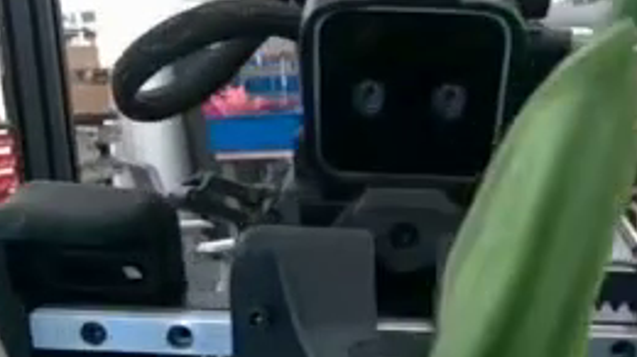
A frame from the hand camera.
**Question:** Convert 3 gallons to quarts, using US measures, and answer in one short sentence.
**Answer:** Three US gallons is 12 quarts.

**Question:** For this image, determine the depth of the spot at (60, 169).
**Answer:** approximately 594 mm

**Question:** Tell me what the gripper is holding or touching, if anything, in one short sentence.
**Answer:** The gripper doesn't appear to be clearly holding anything, though a long green object is right in front of part of it.

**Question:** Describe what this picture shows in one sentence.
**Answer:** A close-up view of dark gripper hardware on a metal rail, with a black panel that has two round lens-like spots, a thick black cable, a blurry green leaf-like object on the right, and a cluttered room behind.

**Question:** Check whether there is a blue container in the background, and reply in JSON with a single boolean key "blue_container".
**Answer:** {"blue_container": true}

